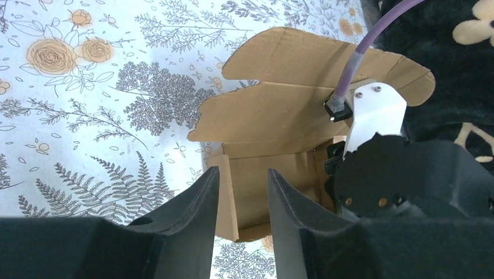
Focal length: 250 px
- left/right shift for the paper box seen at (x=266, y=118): 2.0 cm to the right
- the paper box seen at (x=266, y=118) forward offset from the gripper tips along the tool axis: 9.2 cm
